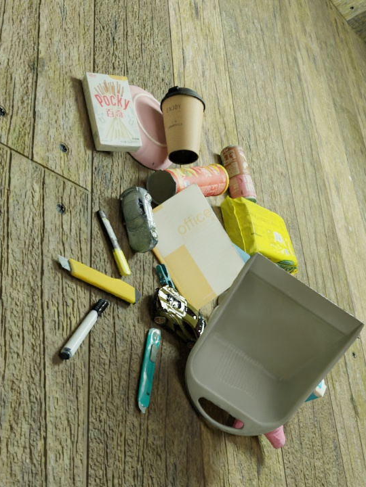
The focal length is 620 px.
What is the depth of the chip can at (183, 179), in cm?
127.1
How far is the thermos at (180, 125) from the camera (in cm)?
124.6
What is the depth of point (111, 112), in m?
1.147
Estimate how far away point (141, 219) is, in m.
1.080
